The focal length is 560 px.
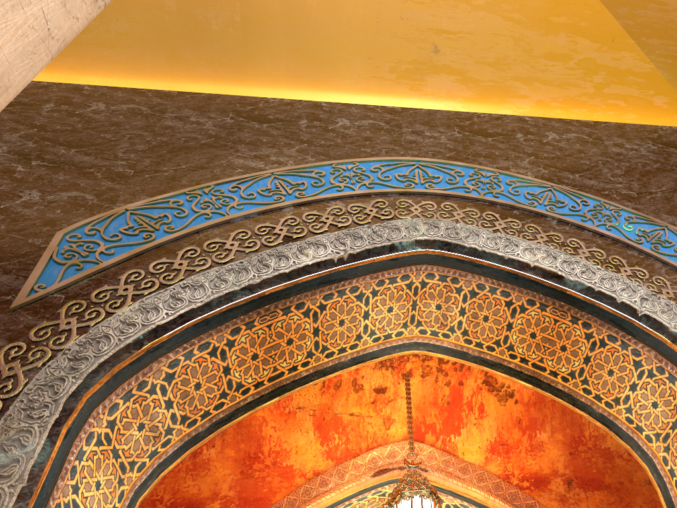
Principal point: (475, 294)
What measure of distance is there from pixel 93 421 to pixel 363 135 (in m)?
3.17

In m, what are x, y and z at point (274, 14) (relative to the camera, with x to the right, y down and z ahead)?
(-1.89, -2.57, 5.19)

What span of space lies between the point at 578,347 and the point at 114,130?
13.6 feet

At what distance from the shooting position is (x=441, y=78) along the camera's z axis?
5.70 metres

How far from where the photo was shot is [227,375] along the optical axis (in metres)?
3.75

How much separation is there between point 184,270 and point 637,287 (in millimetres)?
2980

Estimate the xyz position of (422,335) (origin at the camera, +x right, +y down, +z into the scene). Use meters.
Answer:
(-0.42, 0.34, 4.66)

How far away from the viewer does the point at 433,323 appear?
456 centimetres

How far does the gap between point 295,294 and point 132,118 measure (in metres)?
2.51

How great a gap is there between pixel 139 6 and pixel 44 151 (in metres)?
1.66

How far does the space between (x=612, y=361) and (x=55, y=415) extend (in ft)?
10.9

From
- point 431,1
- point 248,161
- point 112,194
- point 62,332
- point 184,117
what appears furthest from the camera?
point 431,1

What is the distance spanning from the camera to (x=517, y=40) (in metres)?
5.67

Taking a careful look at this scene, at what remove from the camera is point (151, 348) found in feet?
10.3

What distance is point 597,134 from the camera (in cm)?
581

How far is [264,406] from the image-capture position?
423 cm

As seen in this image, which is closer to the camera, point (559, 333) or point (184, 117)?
point (559, 333)

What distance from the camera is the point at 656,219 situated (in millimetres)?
4743

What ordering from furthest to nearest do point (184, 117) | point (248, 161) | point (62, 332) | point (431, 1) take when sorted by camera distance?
point (431, 1), point (184, 117), point (248, 161), point (62, 332)

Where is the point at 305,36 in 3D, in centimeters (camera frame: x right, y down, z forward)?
(-164, -243, 531)

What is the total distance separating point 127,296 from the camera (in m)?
3.33

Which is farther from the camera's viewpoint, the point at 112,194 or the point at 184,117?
the point at 184,117

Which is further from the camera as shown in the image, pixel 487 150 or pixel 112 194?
pixel 487 150
